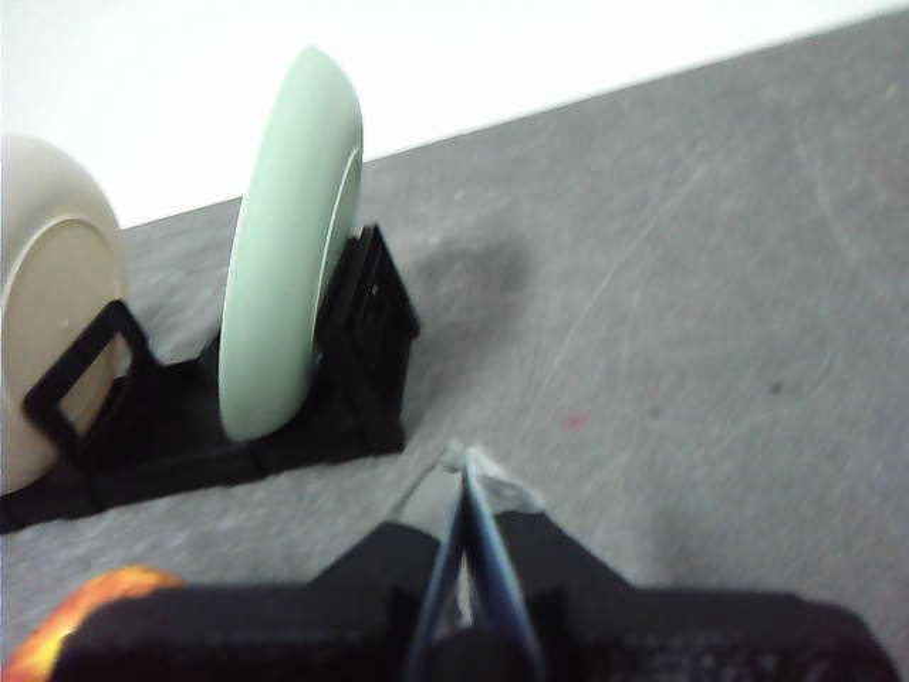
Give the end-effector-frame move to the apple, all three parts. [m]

0.136 m left, 0.095 m down, 0.041 m forward

